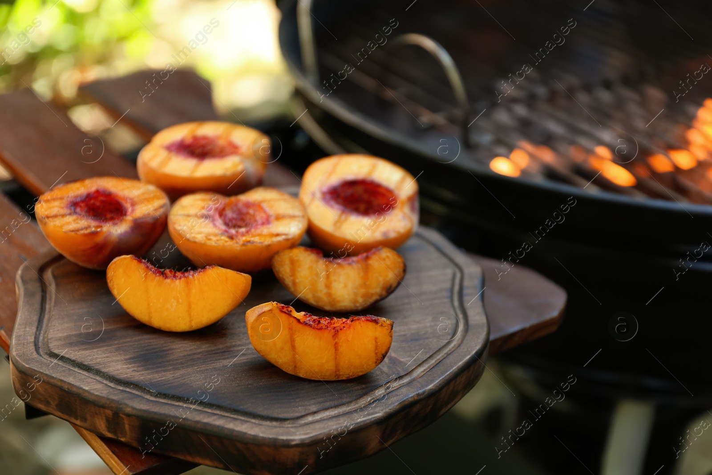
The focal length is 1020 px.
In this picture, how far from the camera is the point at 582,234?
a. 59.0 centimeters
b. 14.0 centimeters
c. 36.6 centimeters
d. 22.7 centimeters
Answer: a.
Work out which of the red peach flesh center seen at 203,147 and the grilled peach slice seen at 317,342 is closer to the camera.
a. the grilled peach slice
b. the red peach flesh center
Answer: a.
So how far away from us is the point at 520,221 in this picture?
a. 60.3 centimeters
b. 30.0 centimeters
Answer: a.
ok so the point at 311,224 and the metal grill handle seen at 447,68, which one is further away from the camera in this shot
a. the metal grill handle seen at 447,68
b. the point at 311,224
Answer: a.
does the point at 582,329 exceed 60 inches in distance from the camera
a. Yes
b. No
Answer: b.
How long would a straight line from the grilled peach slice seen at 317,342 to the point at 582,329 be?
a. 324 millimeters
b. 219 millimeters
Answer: b.
